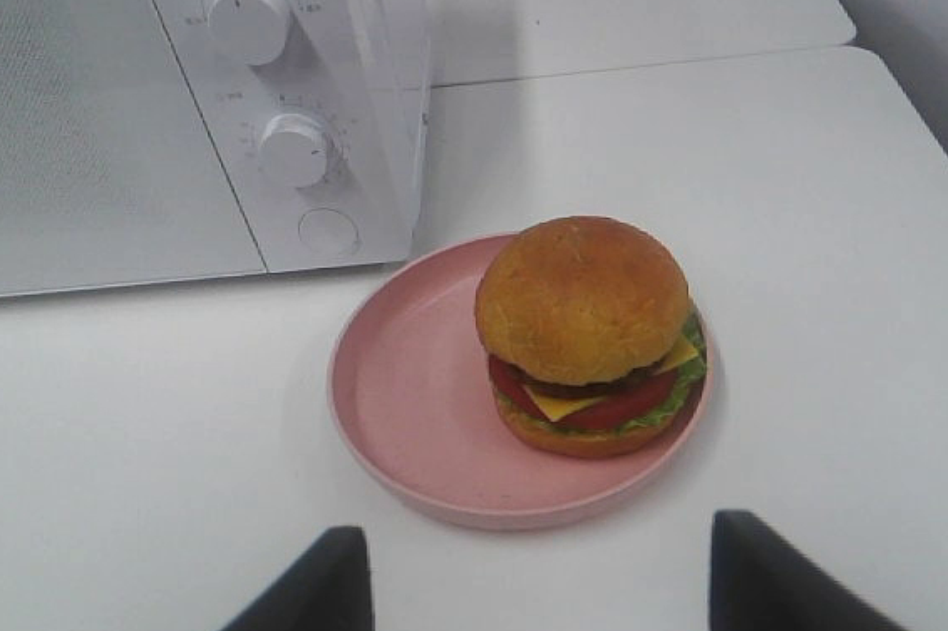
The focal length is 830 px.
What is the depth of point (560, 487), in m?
0.41
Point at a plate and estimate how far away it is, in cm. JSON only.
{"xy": [419, 422], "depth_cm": 45.0}
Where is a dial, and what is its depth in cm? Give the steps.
Pixel: (248, 15)
Edge pixels: (208, 25), (290, 25)
Size in pixels = 290 − 208 = 82 px
Physical size ≈ 3.8 cm
Depth = focal length × physical size / size in pixels = 830 × 3.8 / 82 = 38.5 cm
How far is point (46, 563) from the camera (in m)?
0.42
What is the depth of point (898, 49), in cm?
78.7
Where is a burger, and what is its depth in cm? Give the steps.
Pixel: (590, 333)
Edge pixels: (562, 219), (620, 453)
Size in pixels = √((620 − 562)² + (453 − 219)²) = 241 px
Physical size ≈ 11.6 cm
Depth = focal length × physical size / size in pixels = 830 × 11.6 / 241 = 40.0 cm
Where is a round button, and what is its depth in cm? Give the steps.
Pixel: (327, 230)
Edge pixels: (298, 231), (357, 231)
Size in pixels = 357 − 298 = 59 px
Physical size ≈ 3.5 cm
Depth = focal length × physical size / size in pixels = 830 × 3.5 / 59 = 49.2 cm
